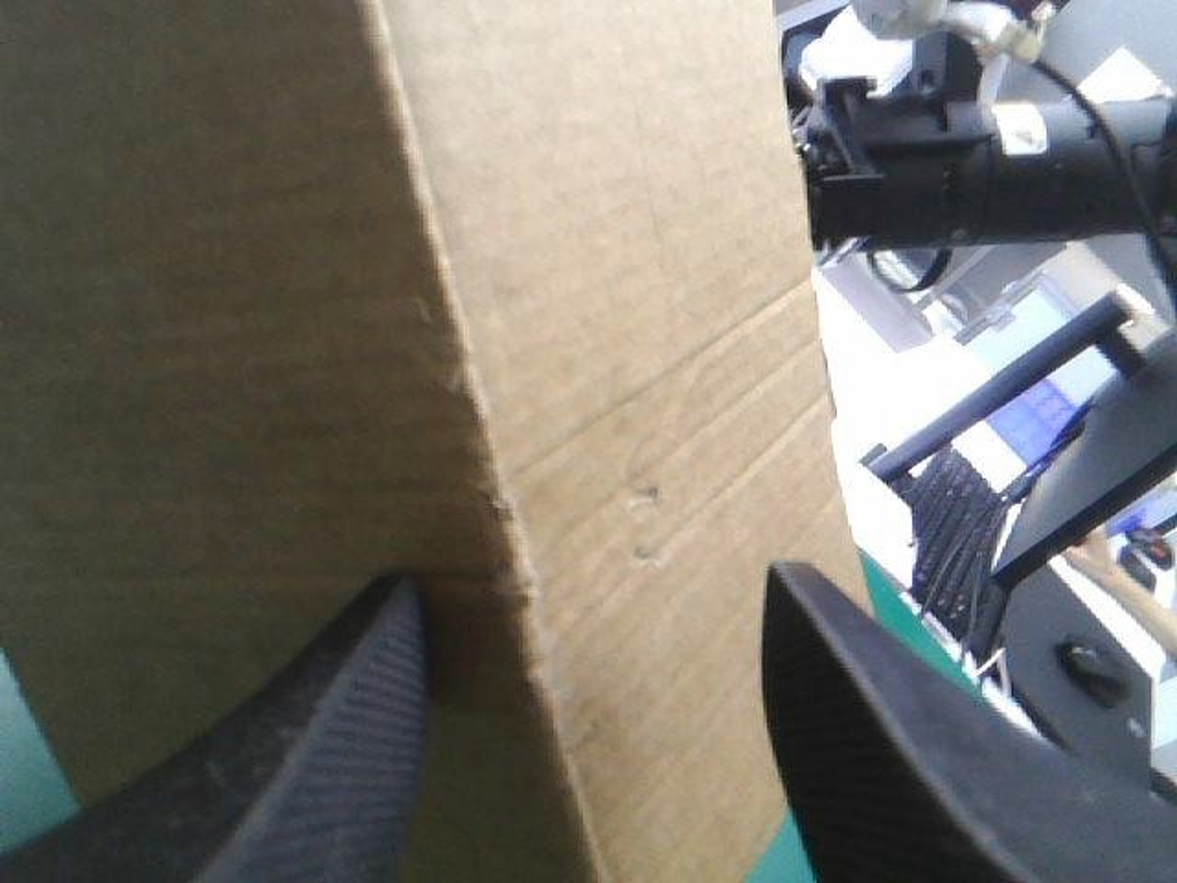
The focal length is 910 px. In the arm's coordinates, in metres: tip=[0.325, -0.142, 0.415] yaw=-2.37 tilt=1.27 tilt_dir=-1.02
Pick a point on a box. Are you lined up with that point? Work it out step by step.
Box: pixel (418, 286)
Where the gripper would land, going straight down: (576, 649)
Gap right in the image ≈ -0.040 m
Gap up in the image ≈ 0.018 m
Image right, in the arm's axes = (cos(yaw), sin(yaw)) = (cos(-2.37), sin(-2.37)) = (-0.717, -0.697)
Image up, in the arm's axes = (-sin(yaw), cos(yaw)) = (0.697, -0.717)
Move = gap right × image right + gap up × image up = -0.040 × (-0.717, -0.697) + 0.018 × (0.697, -0.717) = (0.041, 0.015) m
Target = tip + move = (0.325, -0.142) + (0.041, 0.015) = (0.366, -0.127) m
Length of the move = √(0.041² + 0.015²) = 0.044 m
Lined up (within 0.02 m)? 0.044 ≥ 0.02, so no
